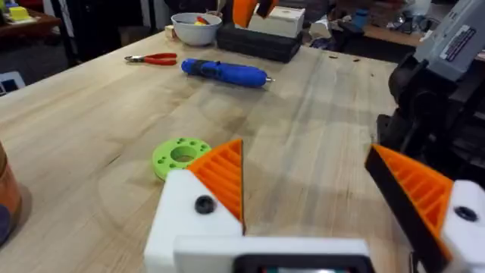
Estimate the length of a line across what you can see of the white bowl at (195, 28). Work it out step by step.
True size ≈ 12.9 cm
Edges: (173, 29), (217, 29)
Size in the image = 217 - 173 = 44 px
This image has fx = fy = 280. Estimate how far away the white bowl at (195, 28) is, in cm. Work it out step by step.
Distance = focal length × true size / size in the image = 280 × 12.9 / 44 = 82.1 cm
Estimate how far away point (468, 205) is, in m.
0.143
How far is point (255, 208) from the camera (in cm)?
35.8
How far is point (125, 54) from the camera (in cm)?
76.1
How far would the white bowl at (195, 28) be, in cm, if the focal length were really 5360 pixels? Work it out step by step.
Distance = focal length × true size / size in the image = 5360 × 12.9 / 44 = 1571.5 cm
